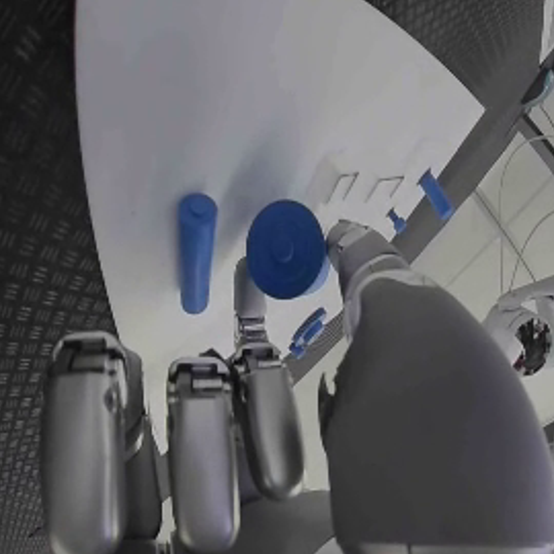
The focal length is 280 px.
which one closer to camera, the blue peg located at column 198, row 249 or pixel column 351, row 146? the blue peg located at column 198, row 249
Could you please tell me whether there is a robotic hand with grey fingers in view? Yes, there is.
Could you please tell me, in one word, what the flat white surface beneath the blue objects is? Table
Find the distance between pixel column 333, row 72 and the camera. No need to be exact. about 107 mm
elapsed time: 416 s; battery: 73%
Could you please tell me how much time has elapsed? 416 s
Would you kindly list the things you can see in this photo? A grey robotic hand, several blue objects, small white pieces, a white table and a dark textured floor are in view.
